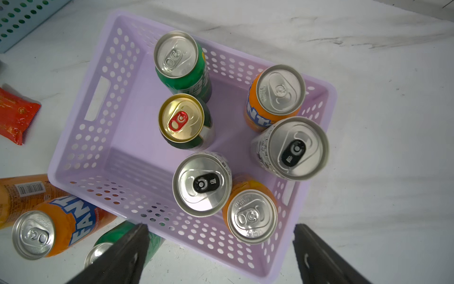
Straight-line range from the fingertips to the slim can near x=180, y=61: 17.8 centimetres.
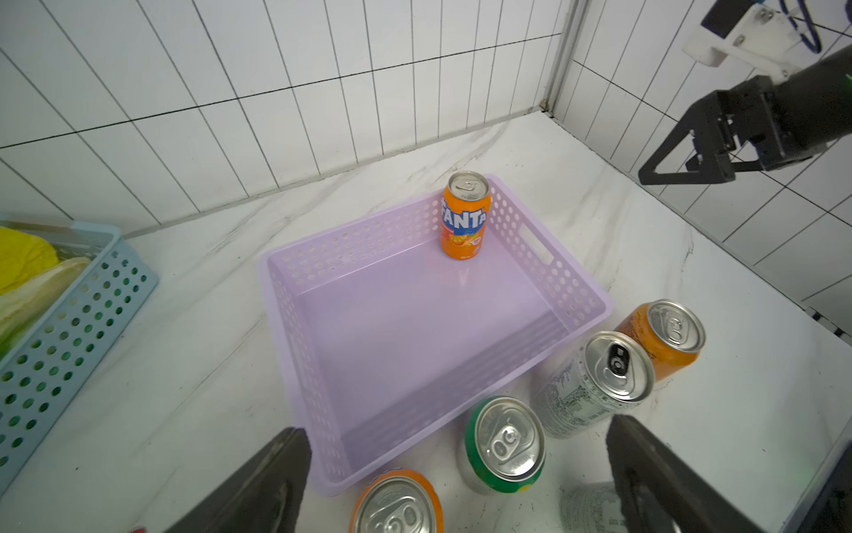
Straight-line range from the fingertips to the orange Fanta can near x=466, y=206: 30.3 centimetres.
